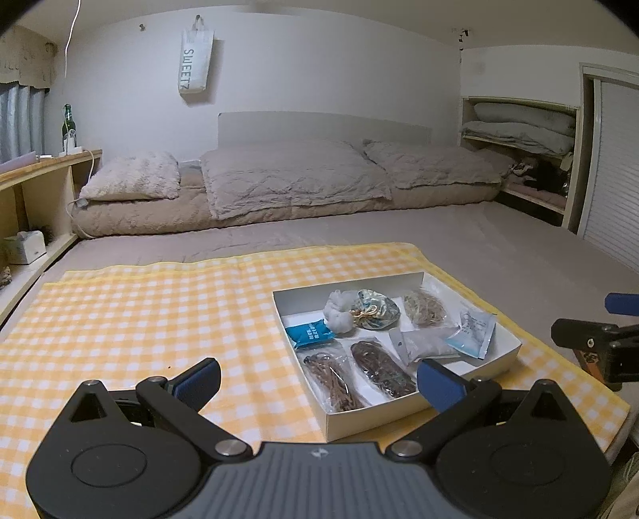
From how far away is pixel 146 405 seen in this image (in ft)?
0.25

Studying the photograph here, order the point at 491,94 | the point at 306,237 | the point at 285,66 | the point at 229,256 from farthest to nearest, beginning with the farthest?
the point at 491,94, the point at 285,66, the point at 306,237, the point at 229,256

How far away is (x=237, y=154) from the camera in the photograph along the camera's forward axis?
1084mm

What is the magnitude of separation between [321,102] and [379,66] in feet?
1.32

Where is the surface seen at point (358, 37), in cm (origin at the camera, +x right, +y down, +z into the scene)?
(19.5, -127.7, 107.9)

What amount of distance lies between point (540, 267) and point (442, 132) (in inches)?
46.08

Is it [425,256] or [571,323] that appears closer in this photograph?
[571,323]

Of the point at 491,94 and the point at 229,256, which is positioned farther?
the point at 491,94

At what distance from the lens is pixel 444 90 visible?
1.36 meters

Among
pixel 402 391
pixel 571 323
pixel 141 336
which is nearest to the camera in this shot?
pixel 571 323

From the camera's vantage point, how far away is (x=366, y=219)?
41.03 inches

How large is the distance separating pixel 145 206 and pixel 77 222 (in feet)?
0.90

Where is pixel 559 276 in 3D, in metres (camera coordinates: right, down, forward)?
(0.713, -0.046, 0.674)

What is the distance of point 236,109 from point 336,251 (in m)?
0.89

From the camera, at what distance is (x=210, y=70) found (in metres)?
0.97

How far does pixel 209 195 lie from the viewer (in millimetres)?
949

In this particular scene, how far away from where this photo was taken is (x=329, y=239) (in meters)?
0.86

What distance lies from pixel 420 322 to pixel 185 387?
1.452 ft

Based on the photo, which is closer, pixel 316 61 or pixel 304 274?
pixel 304 274

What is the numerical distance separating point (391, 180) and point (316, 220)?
42.6 centimetres

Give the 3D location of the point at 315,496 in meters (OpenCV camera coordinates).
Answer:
(-0.001, 0.038, 0.046)

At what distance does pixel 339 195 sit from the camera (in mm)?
1076

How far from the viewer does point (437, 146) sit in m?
1.38
